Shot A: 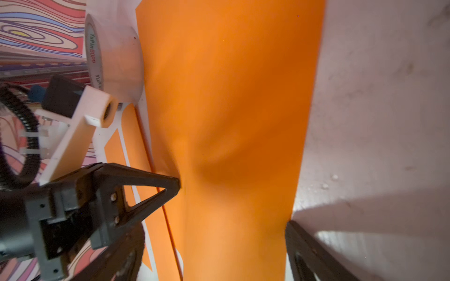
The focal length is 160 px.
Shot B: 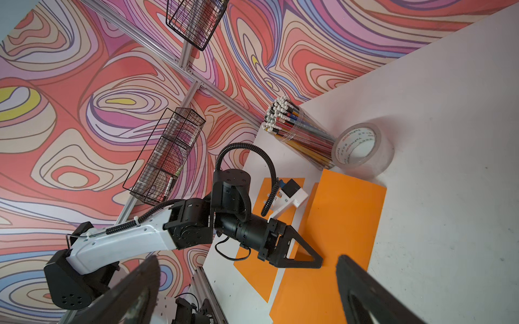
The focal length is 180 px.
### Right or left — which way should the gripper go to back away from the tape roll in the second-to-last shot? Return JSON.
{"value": "right"}

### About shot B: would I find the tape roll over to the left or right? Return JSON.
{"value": "right"}

